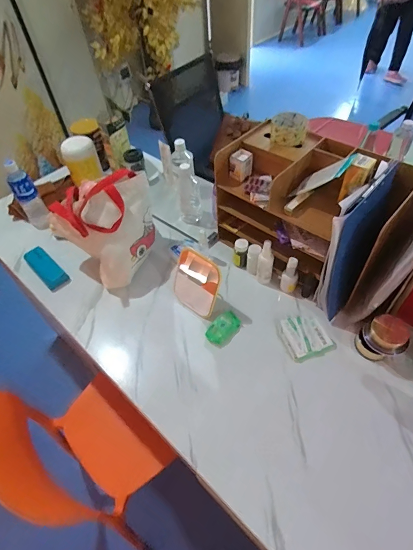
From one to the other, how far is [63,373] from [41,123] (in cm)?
175.9

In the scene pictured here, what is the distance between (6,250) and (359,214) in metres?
0.973

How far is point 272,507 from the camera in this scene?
0.582m

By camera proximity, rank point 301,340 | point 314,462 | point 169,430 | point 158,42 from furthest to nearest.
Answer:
point 158,42 → point 301,340 → point 169,430 → point 314,462

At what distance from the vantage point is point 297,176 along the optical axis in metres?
0.777

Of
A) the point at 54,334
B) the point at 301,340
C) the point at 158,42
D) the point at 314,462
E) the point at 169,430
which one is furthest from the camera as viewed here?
the point at 158,42

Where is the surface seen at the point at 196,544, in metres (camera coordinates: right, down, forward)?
(-0.035, 0.945, 1.175)

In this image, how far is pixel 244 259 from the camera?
89.8 cm

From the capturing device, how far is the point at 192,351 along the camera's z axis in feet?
2.488

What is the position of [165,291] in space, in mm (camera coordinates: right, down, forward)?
(-107, 43, 874)

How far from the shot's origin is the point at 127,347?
2.584ft

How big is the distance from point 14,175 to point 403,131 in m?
1.169

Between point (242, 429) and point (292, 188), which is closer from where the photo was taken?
point (242, 429)

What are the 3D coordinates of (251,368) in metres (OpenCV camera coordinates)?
(0.096, 0.202, 0.725)

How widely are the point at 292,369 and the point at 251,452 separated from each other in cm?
18.4

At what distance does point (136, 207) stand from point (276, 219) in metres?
0.340

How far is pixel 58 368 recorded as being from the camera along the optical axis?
163.9 cm

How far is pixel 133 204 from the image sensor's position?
0.815m

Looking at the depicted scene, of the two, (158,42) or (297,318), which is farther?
(158,42)

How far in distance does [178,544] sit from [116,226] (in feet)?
3.711

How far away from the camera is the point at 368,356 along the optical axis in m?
0.739

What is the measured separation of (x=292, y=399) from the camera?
0.674 metres

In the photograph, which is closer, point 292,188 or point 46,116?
point 292,188
